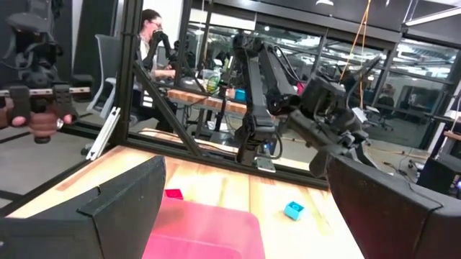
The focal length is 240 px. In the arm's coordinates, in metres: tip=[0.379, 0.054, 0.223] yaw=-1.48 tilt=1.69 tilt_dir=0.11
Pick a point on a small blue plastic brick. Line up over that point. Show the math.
Small blue plastic brick: at (293, 208)
Spot straight below the gripper: below the picture
Offset right in the picture ≈ 0.164 m
Offset up in the picture ≈ 0.336 m
Picture right, in the arm's axes = (cos(yaw), sin(yaw)) = (cos(-1.48), sin(-1.48)) = (0.091, -0.996)
Picture up, in the arm's axes = (-sin(yaw), cos(yaw)) = (0.996, 0.091)
Move = offset right · picture right + offset up · picture up = 0.164 · (0.091, -0.996) + 0.336 · (0.996, 0.091) = (0.350, -0.133) m
Target = tip + move = (0.379, 0.054) + (0.350, -0.133) = (0.729, -0.079) m
Distance to move = √(0.350² + (-0.133)²) = 0.374 m
Lined up before moving (within 0.02 m)? 0.374 ≥ 0.02, so no
